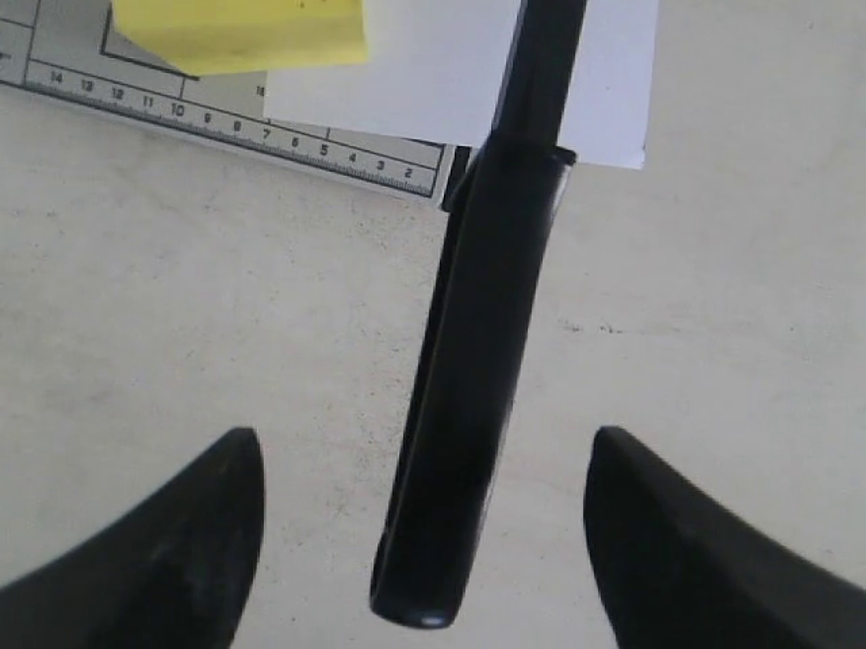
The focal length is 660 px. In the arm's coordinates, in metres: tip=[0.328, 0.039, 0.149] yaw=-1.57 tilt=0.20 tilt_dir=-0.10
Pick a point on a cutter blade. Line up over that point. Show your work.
Cutter blade: pixel (467, 407)
Spot straight below the gripper: (427, 472)
Gap right in the image ~ 0.004 m
Gap up in the image ~ 0.019 m
Image right, in the arm's axes = (cos(yaw), sin(yaw)) = (cos(-1.57), sin(-1.57)) = (0.001, -1.000)
Image up, in the arm's axes = (-sin(yaw), cos(yaw)) = (1.000, 0.001)
Move = gap right * image right + gap up * image up = 0.004 * (0.001, -1.000) + 0.019 * (1.000, 0.001) = (0.019, -0.004) m
Goal = tip + move = (0.328, 0.039) + (0.019, -0.004) = (0.347, 0.035) m
Length of the move = sqrt(0.019**2 + (-0.004)**2) = 0.019 m
Lined up to begin with (within 0.02 m)? 0.019 < 0.02, so yes
